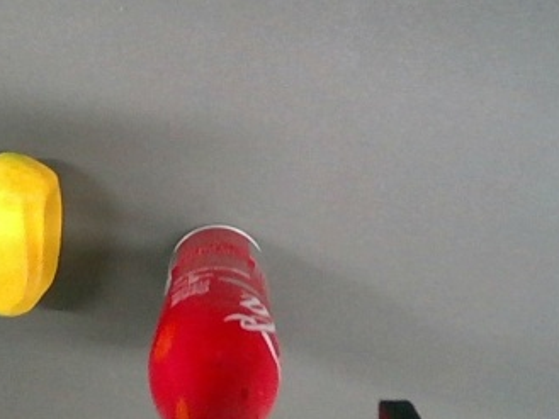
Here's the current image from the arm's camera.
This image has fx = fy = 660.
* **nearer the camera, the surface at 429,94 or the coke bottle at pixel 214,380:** coke bottle at pixel 214,380
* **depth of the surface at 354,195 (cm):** 34
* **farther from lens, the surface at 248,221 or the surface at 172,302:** surface at 248,221
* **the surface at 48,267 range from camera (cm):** 31
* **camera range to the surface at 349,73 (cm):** 33
